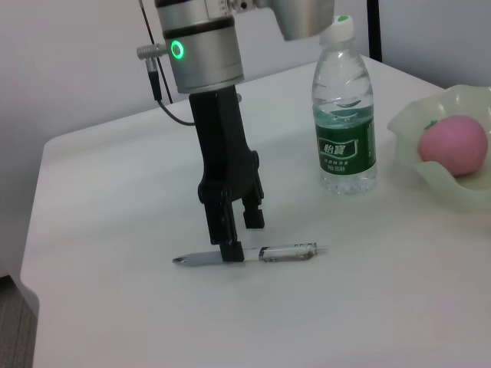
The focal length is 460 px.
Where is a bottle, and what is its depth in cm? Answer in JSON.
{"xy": [344, 115], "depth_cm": 44.3}
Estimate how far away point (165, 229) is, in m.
0.508
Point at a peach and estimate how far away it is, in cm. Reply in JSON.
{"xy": [453, 145], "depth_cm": 45.6}
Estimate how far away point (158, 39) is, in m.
0.813
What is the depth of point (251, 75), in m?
0.889
